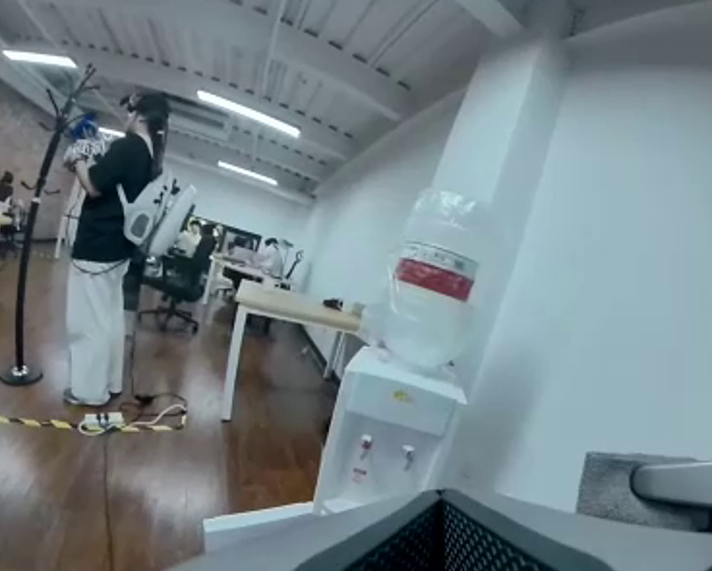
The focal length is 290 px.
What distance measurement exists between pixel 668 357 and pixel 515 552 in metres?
1.016

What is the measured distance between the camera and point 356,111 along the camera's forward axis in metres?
3.437

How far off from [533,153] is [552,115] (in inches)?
11.52

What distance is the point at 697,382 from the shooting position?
1.414 feet

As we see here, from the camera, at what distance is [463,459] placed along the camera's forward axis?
1150mm

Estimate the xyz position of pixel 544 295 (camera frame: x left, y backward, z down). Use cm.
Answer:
(-76.2, -103.7, 1.7)

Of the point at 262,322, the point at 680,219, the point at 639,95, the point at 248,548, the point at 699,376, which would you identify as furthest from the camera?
the point at 262,322

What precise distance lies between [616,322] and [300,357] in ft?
9.654

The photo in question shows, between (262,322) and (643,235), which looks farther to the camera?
(262,322)

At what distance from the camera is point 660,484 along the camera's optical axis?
9.3 cm

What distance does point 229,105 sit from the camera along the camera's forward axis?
10.185ft

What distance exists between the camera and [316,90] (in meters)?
3.227

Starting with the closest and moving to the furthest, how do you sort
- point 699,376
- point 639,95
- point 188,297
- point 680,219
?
point 699,376
point 680,219
point 639,95
point 188,297

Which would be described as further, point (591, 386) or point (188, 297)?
point (188, 297)

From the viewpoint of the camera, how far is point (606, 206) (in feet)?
2.881

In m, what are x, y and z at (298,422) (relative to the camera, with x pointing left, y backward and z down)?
(0.425, -1.912, 0.910)

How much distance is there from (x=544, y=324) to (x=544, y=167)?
80.9 cm

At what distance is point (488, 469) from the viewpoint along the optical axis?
1.006 m

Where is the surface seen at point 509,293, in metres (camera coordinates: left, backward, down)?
(-0.689, -1.210, 0.018)

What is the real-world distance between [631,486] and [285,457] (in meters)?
1.746

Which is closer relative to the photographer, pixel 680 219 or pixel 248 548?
pixel 248 548

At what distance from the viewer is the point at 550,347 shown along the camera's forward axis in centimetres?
93.7

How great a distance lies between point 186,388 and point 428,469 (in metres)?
2.012
